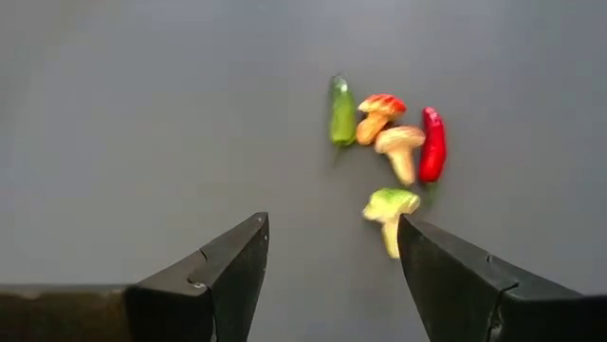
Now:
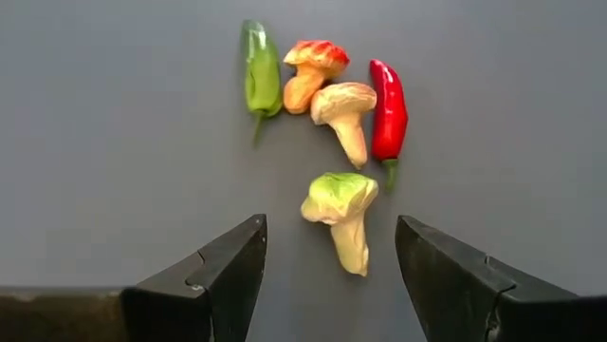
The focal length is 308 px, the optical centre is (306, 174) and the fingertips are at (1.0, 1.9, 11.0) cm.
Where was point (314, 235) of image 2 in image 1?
[370, 230]
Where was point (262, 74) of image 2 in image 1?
[342, 117]
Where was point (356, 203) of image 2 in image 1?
[402, 210]
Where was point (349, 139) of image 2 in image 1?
[401, 165]
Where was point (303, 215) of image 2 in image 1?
[364, 215]
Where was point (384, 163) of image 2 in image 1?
[427, 185]
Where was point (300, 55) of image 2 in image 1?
[371, 106]
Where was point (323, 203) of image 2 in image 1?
[379, 208]
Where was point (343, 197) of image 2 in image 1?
[394, 205]
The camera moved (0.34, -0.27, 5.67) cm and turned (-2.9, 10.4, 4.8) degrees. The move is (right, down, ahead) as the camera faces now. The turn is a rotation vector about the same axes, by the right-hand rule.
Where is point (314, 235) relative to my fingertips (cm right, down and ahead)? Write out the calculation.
Same point in image 1: (370, 230)
Lens distortion: small
Without the rotation = (370, 230) rotated by (2.9, -10.4, -4.8) degrees = (317, 210)
Parallax in y = 210 - 235 = -25 px
Pixels from centre = 210 - 174 = 36 px
Depth = (focal length · move down - pixels from centre · move ahead) / parallax = (308 · (-0.27) - 36 · 5.67) / (-25) = (-83.16 - 204.12) / (-25) = -287.28 / (-25) = 11.5 cm
Right of the camera = (x - centre x) · depth / focal length = (314 - 306) · 11.5 / 308 = 0.3 cm
Down from the camera = (y - centre y) · depth / focal length = (235 - 174) · 11.5 / 308 = 2.3 cm
Offset = (right, down, depth) - fingertips = (0.3, 2.3, 11.5) - (1.0, 1.9, 11.0) = (-0.7, 0.4, 0.5) cm
Between the fingers? yes
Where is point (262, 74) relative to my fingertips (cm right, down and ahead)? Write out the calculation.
Same point in image 1: (342, 117)
Lens distortion: small
Without the rotation = (342, 117) rotated by (2.9, -10.4, -4.8) degrees = (280, 100)
Parallax in y = 100 - 74 = 26 px
Pixels from centre = 100 - 174 = -74 px
Depth = (focal length · move down - pixels from centre · move ahead) / parallax = (308 · (-0.27) - (-74) · 5.67) / 26 = (-83.16 - (-419.58)) / 26 = 336.42 / 26 = 12.9 cm
Right of the camera = (x - centre x) · depth / focal length = (262 - 306) · 12.9 / 308 = -1.8 cm
Down from the camera = (y - centre y) · depth / focal length = (74 - 174) · 12.9 / 308 = -4.2 cm
Offset = (right, down, depth) - fingertips = (-1.8, -4.2, 12.9) - (1.0, 1.9, 11.0) = (-2.8, -6.1, 1.9) cm
Between the fingers? no
